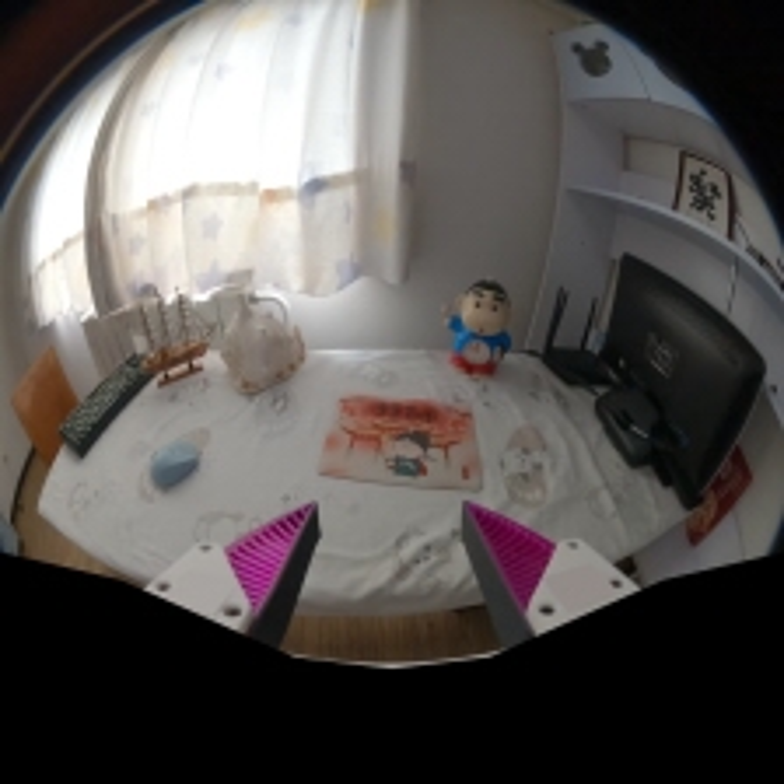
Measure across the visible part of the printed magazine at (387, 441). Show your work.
Physical size ≈ 26.5 cm
Opposite edges: (328, 437), (478, 448)
Size in the image = √((478 − 328)² + (448 − 437)²) = 150 px
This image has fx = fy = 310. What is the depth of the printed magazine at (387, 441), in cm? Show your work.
Distance from the camera = focal length × physical size ÷ size in the image = 310 × 26.5 ÷ 150 = 54.8 cm
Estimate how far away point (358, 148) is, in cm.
61.4
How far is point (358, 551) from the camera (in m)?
0.360
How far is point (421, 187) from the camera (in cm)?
69.0
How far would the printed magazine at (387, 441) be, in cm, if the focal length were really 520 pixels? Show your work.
Distance from the camera = focal length × physical size ÷ size in the image = 520 × 26.5 ÷ 150 = 91.9 cm
